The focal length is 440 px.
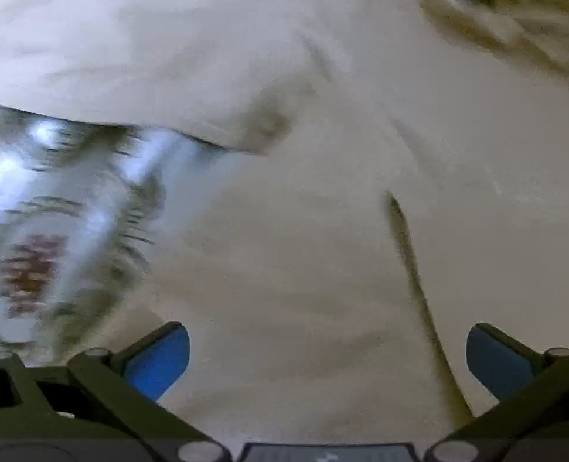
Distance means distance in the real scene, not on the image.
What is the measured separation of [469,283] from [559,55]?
9.99 inches

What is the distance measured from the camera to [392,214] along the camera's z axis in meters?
0.232

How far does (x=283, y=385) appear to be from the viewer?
0.170 m

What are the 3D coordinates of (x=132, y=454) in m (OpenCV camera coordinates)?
(-0.024, 0.034, 0.058)

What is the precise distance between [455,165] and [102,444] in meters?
0.259

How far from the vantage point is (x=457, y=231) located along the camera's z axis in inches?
9.19

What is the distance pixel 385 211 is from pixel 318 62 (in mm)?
125

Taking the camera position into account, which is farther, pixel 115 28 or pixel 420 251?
pixel 115 28

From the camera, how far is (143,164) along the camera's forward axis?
221mm

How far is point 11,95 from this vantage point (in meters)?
0.211

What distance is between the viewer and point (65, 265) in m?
0.190

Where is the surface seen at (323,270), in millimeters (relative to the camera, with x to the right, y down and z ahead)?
(18, 19, 206)

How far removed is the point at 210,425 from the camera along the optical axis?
0.154 meters

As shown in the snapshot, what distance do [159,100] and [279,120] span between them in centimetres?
7.5

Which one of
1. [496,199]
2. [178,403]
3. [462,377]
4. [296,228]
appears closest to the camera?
[178,403]

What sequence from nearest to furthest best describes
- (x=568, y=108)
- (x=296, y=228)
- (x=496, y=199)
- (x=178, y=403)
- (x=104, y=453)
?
1. (x=104, y=453)
2. (x=178, y=403)
3. (x=296, y=228)
4. (x=496, y=199)
5. (x=568, y=108)

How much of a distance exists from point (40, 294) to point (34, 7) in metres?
0.206

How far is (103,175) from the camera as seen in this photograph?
8.15 inches

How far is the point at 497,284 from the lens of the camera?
0.703ft

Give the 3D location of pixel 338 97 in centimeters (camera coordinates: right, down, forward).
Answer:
(3.4, -8.8, 27.4)

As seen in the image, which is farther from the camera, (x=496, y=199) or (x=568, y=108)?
(x=568, y=108)

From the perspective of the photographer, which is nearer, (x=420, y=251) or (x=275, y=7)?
(x=420, y=251)

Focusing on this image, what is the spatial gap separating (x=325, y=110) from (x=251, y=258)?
116mm
